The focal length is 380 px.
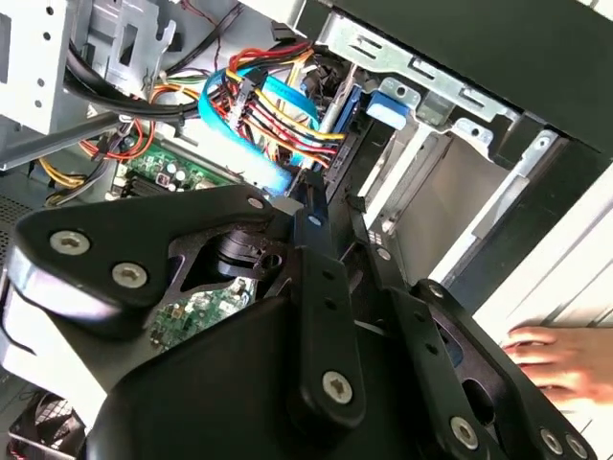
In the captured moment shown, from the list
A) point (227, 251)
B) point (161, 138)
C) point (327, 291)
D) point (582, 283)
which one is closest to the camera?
point (327, 291)

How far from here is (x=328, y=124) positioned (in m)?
0.17

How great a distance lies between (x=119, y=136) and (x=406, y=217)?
25.6 cm

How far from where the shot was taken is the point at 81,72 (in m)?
0.21

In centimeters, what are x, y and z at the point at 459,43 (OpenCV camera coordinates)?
(5.5, -6.5, 13.3)

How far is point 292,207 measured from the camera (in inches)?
4.88

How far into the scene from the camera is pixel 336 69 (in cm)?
26.1

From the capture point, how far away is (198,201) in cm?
9.8

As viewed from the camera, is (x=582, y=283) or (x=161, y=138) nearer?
(x=161, y=138)

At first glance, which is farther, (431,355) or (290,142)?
(290,142)

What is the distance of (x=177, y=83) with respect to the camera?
0.920 feet

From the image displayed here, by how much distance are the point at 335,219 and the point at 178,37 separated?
23.6 cm

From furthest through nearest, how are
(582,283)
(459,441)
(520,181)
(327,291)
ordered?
(582,283), (520,181), (327,291), (459,441)

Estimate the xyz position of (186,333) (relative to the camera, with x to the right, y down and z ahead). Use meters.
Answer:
(-0.134, 0.119, 0.428)

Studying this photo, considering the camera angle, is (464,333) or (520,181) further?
(520,181)

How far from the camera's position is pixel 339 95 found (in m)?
0.18

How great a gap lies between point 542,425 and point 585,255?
34.1 cm

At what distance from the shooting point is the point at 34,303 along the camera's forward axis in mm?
64

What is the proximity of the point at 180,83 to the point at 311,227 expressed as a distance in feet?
0.78

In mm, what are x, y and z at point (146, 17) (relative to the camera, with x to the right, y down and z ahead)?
(-105, -138, 247)

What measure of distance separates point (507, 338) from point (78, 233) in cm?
42.8

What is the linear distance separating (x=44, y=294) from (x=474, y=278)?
165 millimetres

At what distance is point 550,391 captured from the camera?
0.36 m
